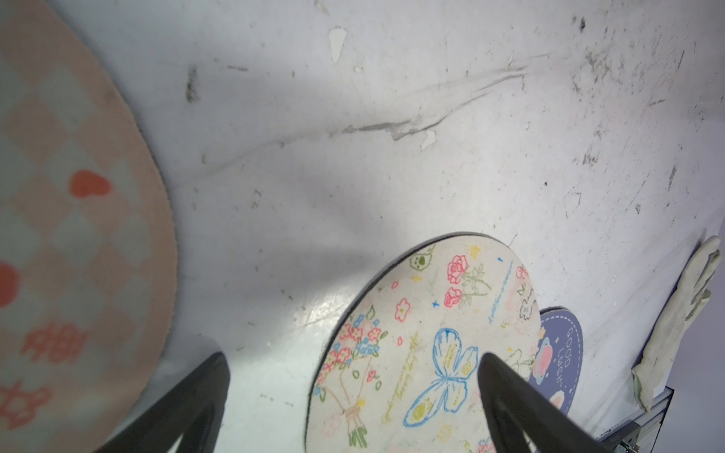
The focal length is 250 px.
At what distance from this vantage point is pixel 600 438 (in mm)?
341

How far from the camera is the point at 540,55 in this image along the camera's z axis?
145 millimetres

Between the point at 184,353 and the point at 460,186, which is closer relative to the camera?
the point at 184,353

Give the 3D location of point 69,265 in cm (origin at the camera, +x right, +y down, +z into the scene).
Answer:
(-7.9, 1.1, 7.0)

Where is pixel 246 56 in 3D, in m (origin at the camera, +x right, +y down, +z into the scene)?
(-0.036, -0.050, 0.081)

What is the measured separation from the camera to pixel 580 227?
0.204m

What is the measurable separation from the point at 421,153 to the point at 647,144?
26.7cm

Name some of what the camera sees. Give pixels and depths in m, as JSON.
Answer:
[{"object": "butterfly coaster", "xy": [424, 333], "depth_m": 0.142}]

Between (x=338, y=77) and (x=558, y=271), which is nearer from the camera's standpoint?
(x=338, y=77)

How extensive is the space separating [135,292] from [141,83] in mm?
57

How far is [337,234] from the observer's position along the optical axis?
10.7 cm

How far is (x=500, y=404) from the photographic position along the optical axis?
83 mm

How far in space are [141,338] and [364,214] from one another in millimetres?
87

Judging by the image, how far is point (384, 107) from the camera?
106 millimetres

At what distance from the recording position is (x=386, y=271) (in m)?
0.123

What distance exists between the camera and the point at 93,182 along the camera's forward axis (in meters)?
0.069

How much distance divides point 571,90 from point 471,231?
11.4cm

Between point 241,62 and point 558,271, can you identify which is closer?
point 241,62
